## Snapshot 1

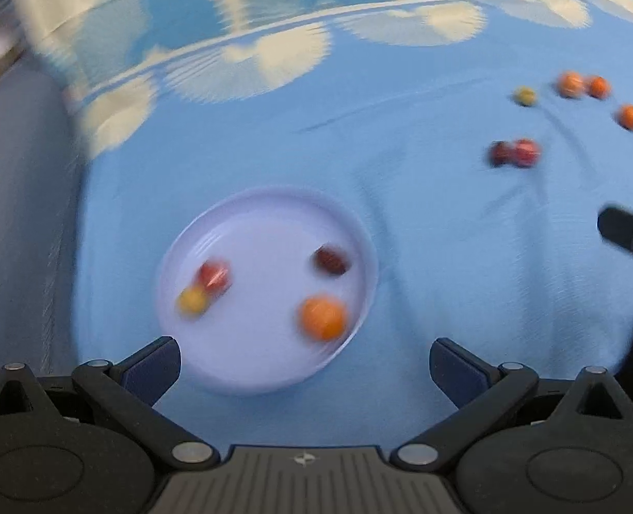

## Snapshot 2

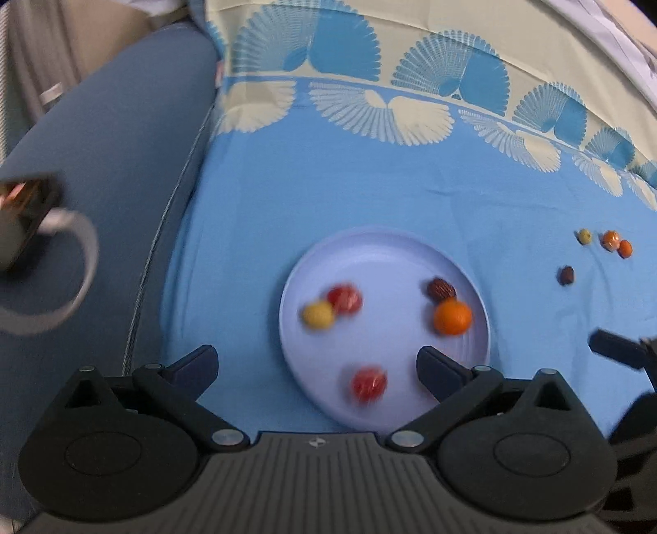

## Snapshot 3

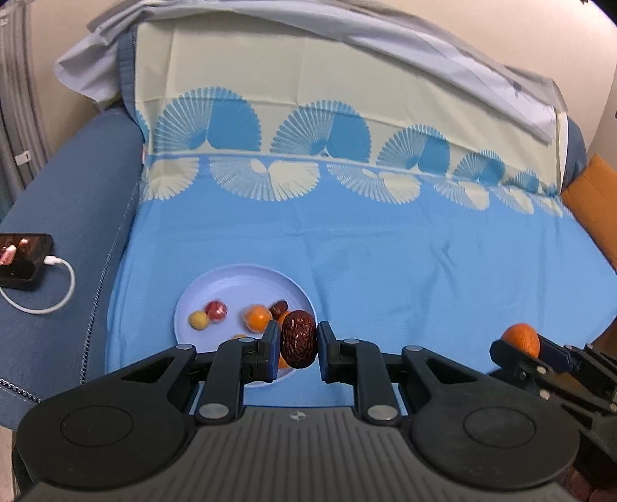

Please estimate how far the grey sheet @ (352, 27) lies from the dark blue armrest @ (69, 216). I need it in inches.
27.4in
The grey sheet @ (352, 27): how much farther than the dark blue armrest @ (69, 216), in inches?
Roughly 8.1in.
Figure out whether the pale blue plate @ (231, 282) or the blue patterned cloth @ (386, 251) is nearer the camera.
The pale blue plate is closer.
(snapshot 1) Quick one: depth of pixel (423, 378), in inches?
Depth: 11.2in.
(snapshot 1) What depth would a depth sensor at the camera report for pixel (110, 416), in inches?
It's 2.7in away.
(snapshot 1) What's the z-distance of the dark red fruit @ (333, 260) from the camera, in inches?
13.2in or so.
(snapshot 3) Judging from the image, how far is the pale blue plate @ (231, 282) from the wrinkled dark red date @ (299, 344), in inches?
I'd say 12.8in.
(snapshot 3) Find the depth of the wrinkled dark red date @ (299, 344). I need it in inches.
5.3in.
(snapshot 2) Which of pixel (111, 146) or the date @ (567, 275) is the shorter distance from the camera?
Pixel (111, 146) is nearer.
